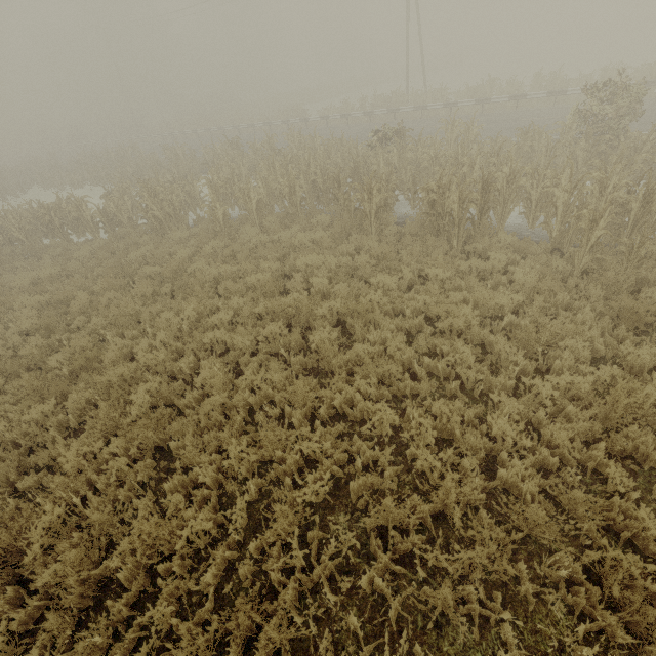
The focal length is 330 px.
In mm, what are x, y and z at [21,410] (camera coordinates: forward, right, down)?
(6434, -6021, 1618)

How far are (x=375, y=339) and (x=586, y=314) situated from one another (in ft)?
12.3

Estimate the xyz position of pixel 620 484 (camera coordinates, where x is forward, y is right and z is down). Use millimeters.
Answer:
(4074, 3635, 1942)

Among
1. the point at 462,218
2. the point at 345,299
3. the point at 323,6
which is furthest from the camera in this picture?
the point at 323,6

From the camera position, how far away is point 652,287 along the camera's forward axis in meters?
6.25

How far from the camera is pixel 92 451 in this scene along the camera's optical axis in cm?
563

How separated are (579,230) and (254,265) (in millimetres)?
8315

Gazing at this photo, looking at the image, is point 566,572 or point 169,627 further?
point 169,627

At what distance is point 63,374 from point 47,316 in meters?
3.40

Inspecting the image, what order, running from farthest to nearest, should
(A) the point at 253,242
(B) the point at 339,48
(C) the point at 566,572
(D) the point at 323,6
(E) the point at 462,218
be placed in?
(B) the point at 339,48 > (D) the point at 323,6 > (A) the point at 253,242 > (E) the point at 462,218 > (C) the point at 566,572

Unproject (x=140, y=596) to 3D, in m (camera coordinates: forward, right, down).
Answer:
(3.96, -2.26, 3.24)

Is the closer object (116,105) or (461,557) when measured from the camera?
(461,557)

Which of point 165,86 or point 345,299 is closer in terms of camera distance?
point 345,299

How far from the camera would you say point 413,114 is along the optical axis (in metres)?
25.1

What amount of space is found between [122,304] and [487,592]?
9140 millimetres

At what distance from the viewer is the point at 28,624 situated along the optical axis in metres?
3.87

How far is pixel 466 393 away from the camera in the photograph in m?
5.45

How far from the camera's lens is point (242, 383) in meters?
5.93

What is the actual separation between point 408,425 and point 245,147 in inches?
1042

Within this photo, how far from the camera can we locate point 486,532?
10.6 feet

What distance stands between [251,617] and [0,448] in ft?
17.5
